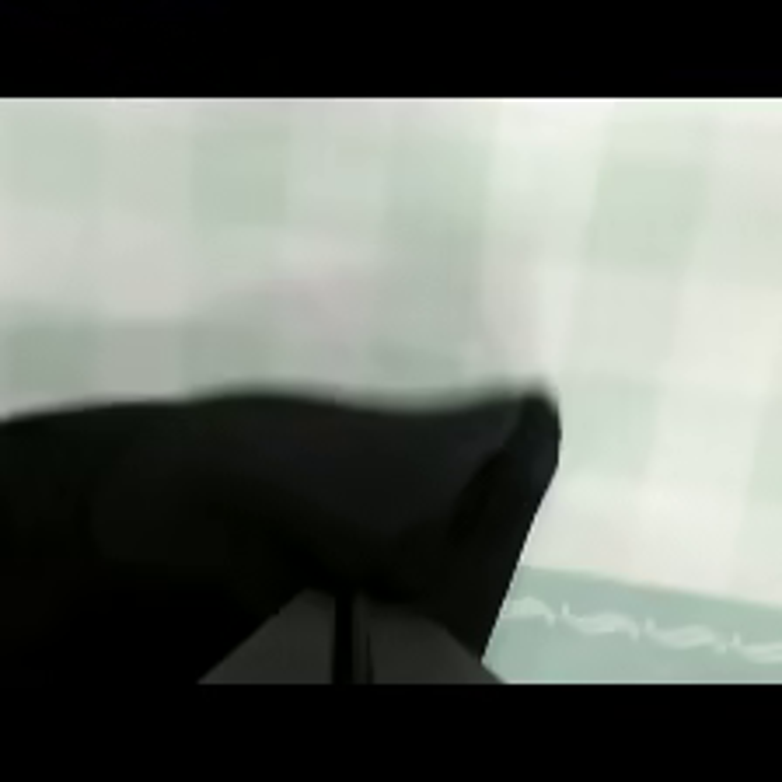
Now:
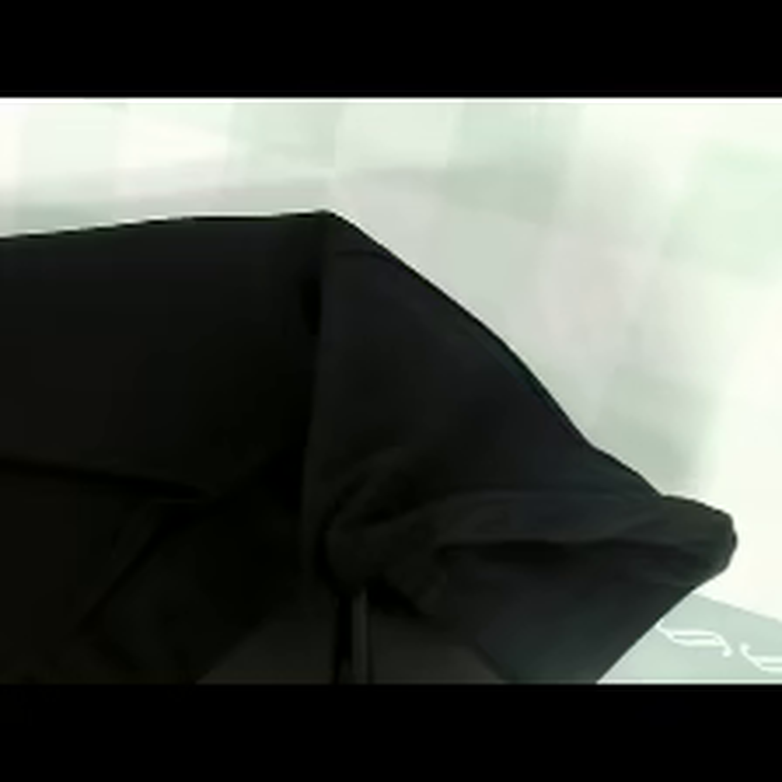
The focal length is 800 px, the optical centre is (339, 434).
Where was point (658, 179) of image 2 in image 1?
[582, 191]
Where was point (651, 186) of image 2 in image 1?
[577, 198]
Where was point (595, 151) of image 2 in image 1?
[524, 176]
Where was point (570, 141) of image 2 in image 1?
[501, 170]
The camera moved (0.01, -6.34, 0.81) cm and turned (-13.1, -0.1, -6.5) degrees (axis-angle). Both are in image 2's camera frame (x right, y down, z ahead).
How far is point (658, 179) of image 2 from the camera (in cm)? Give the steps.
In image 1: (582, 191)
Lens distortion: small
Without the rotation = (582, 191) rotated by (13.1, 0.1, 6.5) degrees = (648, 6)
Disparity in y = 6 − 179 = -173 px
Pixels from centre = 6 − 434 = -428 px
Depth = (focal length × move down − pixels from centre × move ahead) / disparity = (800 × (-6.34) − (-428) × 0.81) / (-173) = (-5072 − (-346.68)) / (-173) = -4725.32 / (-173) = 27.3 cm
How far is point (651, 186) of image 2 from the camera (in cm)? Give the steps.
In image 1: (577, 198)
Lens distortion: small
Without the rotation = (577, 198) rotated by (13.1, 0.1, 6.5) degrees = (641, 14)
Disparity in y = 14 − 186 = -172 px
Pixels from centre = 14 − 434 = -420 px
Depth = (focal length × move down − pixels from centre × move ahead) / disparity = (800 × (-6.34) − (-420) × 0.81) / (-172) = (-5072 − (-340.2)) / (-172) = -4731.8 / (-172) = 27.5 cm
